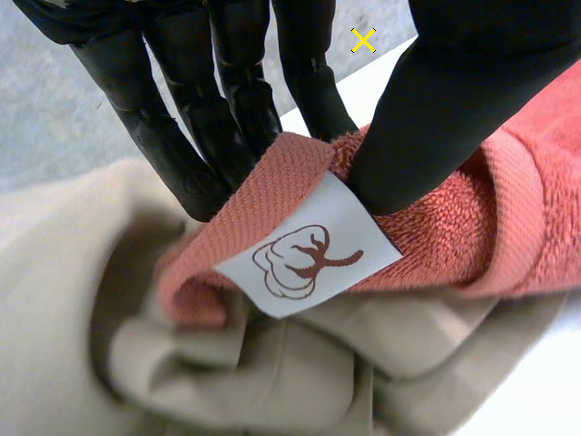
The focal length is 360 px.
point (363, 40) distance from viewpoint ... 26 in.
